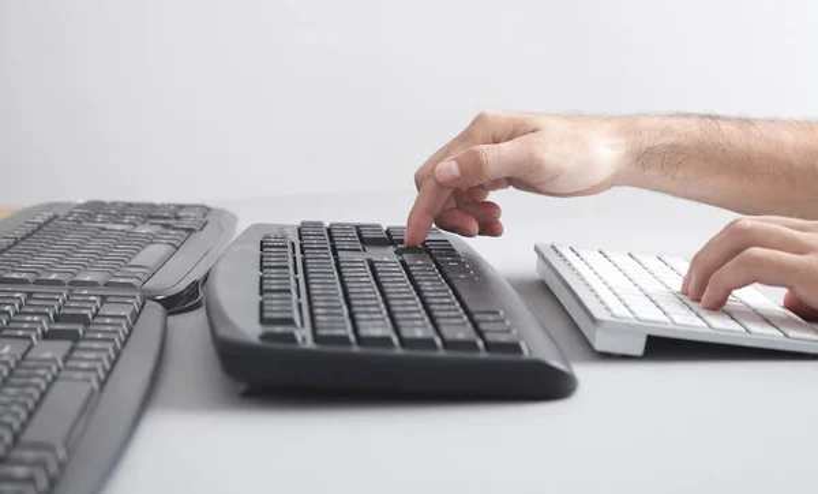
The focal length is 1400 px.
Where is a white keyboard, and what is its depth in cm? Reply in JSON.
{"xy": [660, 304], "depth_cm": 76.2}
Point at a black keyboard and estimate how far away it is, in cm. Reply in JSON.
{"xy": [376, 317], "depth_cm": 67.7}
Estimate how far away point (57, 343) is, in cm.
64.5
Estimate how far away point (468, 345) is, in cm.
65.2
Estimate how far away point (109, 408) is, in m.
0.603
